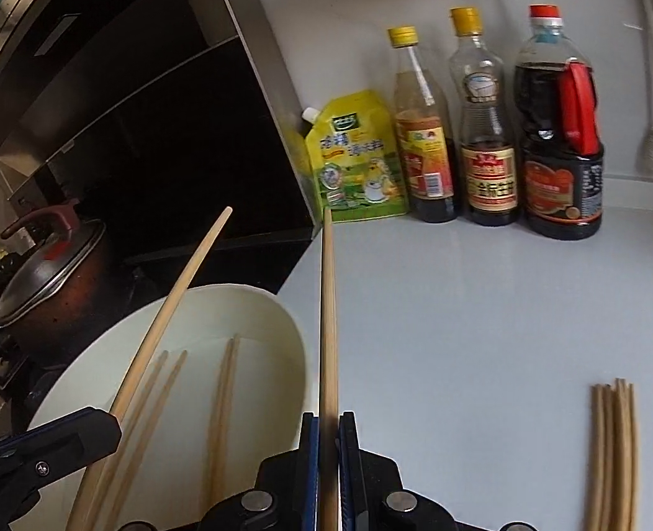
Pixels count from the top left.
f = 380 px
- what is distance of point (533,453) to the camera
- Looks like 8.0in.
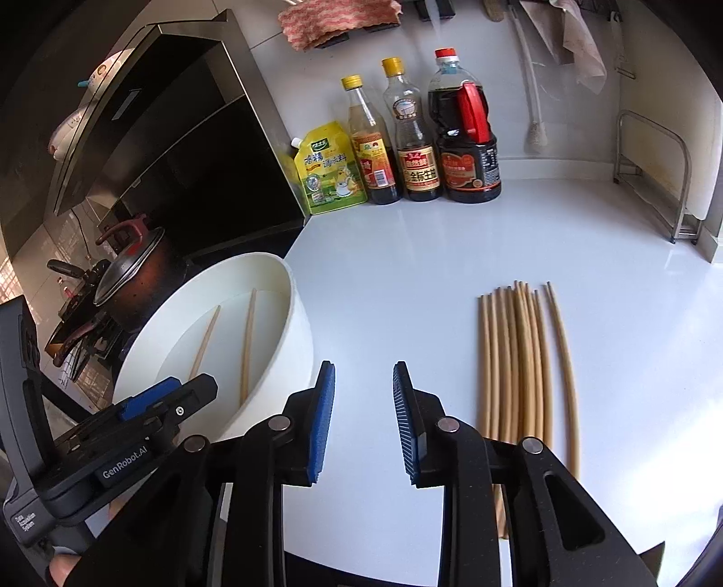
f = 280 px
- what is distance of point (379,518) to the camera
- Looks like 6.5in.
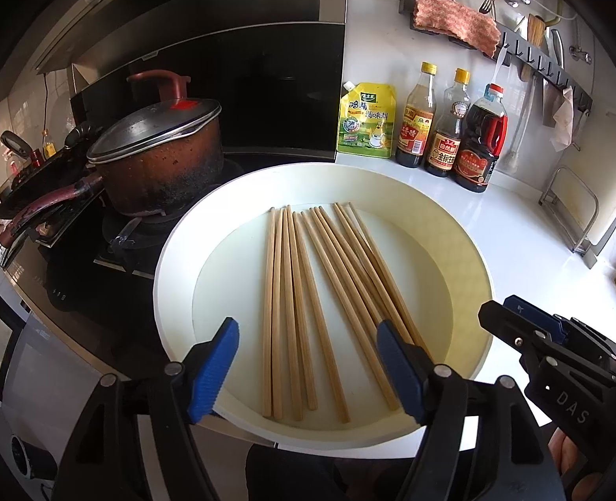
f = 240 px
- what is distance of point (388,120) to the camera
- Looks like 18.4in.
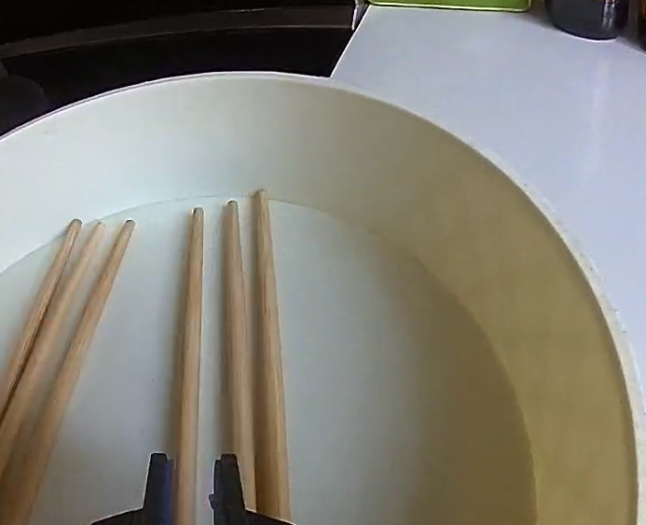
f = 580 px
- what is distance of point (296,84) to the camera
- Looks like 7.9in.
